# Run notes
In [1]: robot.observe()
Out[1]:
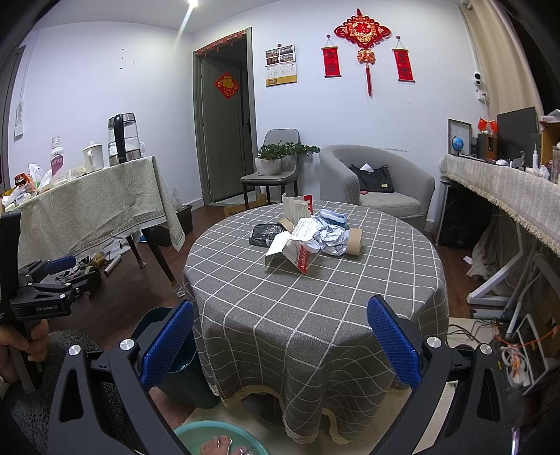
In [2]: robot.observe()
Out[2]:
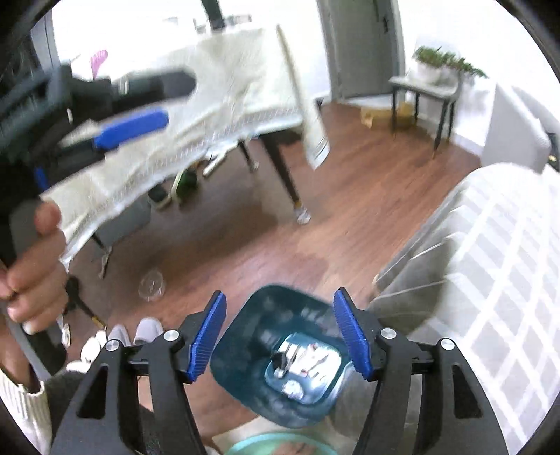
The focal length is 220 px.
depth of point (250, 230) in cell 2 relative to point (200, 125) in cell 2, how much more Estimated 50.6 centimeters.
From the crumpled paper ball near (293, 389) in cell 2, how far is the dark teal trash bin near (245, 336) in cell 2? Straight line: 22.1 centimeters.
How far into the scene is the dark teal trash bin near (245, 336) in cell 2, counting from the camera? Somewhere near 42.1 centimeters.
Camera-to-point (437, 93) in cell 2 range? Around 72.5 centimeters.
